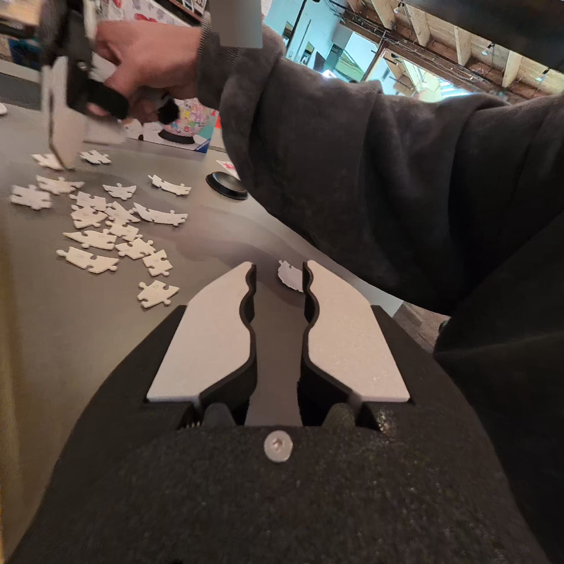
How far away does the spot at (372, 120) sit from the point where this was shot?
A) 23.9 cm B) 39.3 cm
A) 23.9 cm
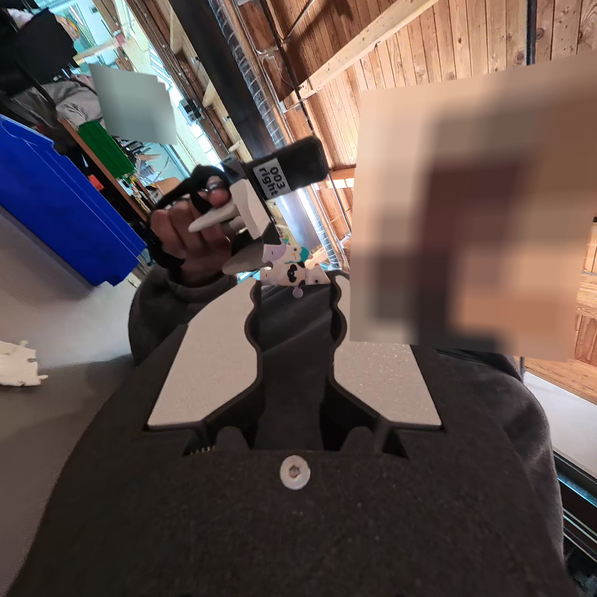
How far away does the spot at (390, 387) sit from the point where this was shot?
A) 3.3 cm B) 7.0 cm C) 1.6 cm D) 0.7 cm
B) 7.0 cm
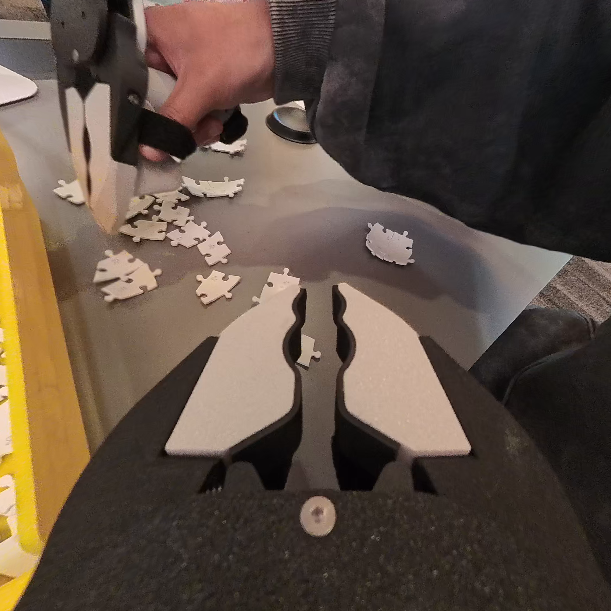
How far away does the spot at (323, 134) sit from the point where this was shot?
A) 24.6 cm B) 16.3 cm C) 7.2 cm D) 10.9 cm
A) 24.6 cm
